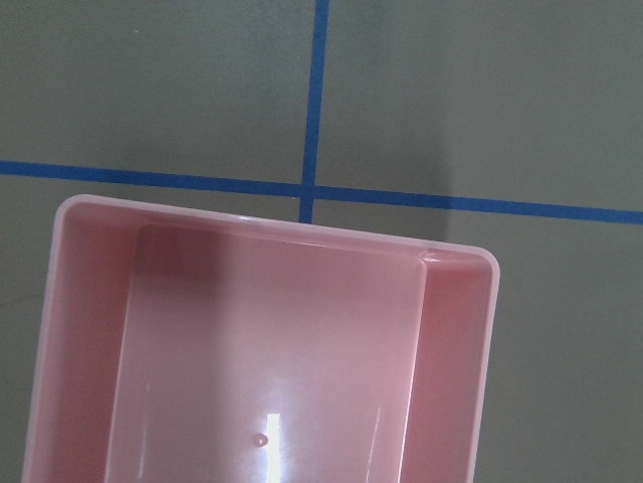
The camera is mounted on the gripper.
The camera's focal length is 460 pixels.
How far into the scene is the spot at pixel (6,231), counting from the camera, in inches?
13.6 inches
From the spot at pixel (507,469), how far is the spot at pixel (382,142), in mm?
278 millimetres
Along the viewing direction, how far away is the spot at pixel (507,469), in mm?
370 millimetres
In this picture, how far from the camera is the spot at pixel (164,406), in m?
0.350 metres
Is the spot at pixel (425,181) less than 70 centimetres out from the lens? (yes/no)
Yes
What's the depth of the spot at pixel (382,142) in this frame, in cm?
36.1 centimetres
